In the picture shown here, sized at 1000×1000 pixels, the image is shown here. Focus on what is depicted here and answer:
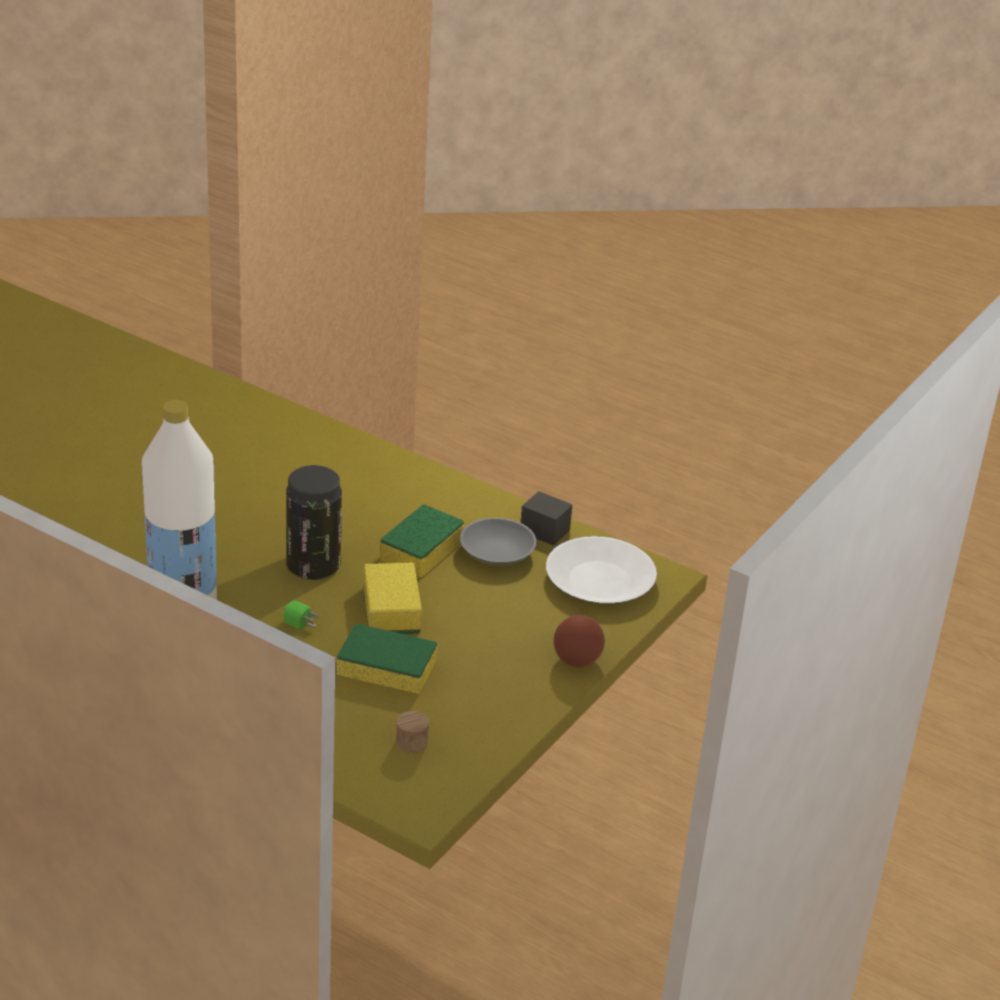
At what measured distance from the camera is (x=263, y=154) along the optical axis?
10.956ft

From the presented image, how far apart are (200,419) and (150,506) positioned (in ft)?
1.718

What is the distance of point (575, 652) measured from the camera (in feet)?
8.078

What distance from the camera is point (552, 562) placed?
2655 millimetres

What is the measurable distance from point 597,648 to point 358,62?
1.458 metres

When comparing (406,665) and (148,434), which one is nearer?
(406,665)

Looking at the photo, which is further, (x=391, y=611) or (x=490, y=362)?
(x=490, y=362)

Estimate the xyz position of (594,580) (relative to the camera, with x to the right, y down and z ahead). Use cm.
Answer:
(13.0, 11.0, 265.2)

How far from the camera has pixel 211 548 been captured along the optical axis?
8.148 feet

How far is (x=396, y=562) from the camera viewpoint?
264.7 cm

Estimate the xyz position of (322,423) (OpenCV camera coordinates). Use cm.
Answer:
(-27.0, -11.7, 294.7)

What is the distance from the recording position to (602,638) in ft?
8.129

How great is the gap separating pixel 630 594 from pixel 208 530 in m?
0.576

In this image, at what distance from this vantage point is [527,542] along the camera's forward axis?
2.697 m

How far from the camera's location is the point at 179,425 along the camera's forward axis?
2380mm

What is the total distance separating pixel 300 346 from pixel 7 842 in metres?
1.545

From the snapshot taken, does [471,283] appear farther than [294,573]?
Yes

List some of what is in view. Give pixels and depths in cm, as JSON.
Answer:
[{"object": "plug", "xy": [298, 615], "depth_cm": 251.5}, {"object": "jar", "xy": [313, 522], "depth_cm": 256.0}]
